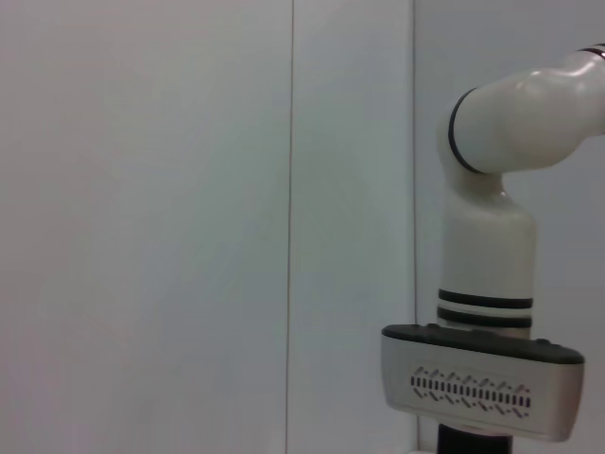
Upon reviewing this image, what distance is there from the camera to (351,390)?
85.3 cm

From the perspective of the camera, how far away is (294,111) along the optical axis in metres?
0.78

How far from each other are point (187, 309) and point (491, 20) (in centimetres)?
78.7

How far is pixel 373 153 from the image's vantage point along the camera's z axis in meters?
0.96

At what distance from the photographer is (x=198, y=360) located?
1.982 feet

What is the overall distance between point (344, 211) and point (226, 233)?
26.9 centimetres

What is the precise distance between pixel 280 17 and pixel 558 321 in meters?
0.63

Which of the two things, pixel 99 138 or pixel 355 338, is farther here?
pixel 355 338

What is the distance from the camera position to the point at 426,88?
1093mm

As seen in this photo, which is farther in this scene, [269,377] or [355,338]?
[355,338]

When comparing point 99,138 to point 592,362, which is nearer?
point 99,138

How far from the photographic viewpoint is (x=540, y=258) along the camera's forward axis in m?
0.95

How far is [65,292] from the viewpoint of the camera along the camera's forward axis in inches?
19.18

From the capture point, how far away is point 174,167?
0.60 m

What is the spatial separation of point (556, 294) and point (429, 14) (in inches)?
22.44

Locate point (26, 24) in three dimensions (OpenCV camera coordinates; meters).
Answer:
(-0.221, -0.170, 0.478)

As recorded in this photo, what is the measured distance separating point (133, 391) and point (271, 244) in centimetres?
25.6

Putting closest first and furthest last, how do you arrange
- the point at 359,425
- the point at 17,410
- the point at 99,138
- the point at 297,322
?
the point at 17,410 → the point at 99,138 → the point at 297,322 → the point at 359,425

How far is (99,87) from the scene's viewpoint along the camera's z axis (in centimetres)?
53.1

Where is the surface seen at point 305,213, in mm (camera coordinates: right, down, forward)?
(14, -23, 789)

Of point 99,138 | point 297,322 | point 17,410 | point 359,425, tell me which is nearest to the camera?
point 17,410

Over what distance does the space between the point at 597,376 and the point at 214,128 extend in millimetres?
689

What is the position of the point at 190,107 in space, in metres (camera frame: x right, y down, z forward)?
(-0.114, -0.133, 0.624)
